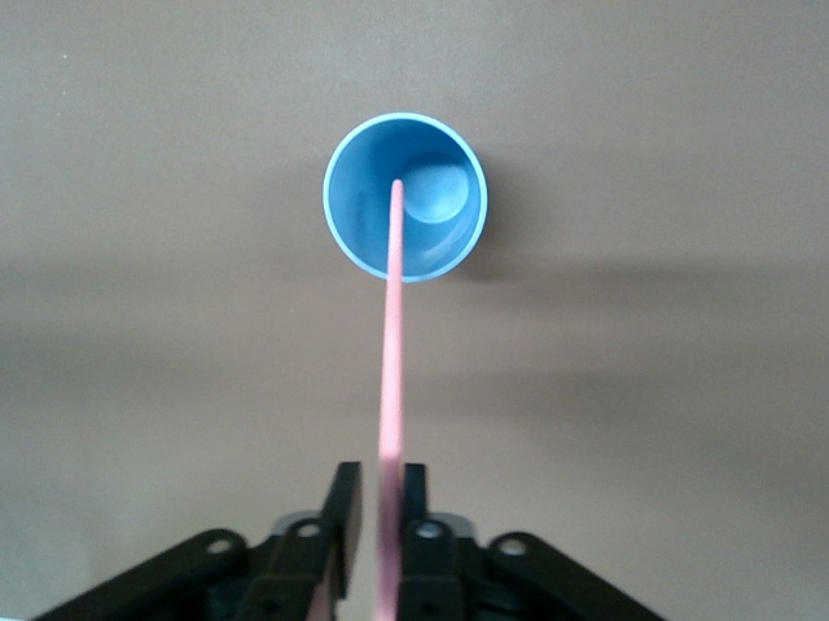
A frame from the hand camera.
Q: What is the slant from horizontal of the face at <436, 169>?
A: about 5°
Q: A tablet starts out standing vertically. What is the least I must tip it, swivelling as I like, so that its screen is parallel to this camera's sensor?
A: about 71°
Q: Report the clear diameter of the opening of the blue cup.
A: about 7 cm
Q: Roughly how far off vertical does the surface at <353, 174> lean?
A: about 12°
